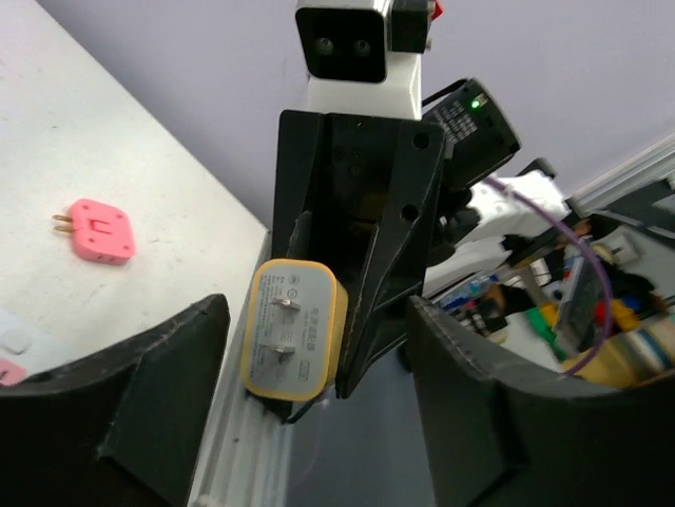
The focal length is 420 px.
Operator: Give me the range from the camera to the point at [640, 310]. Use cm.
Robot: 259.5 cm
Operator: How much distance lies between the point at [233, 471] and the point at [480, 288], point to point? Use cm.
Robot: 61.4 cm
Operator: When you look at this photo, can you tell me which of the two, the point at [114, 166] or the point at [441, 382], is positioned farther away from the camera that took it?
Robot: The point at [114, 166]
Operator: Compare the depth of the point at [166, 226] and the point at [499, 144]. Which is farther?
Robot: The point at [166, 226]
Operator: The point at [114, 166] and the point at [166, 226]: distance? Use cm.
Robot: 9.3 cm
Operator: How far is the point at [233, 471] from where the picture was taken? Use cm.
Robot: 39.7 cm
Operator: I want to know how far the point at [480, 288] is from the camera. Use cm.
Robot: 84.1 cm
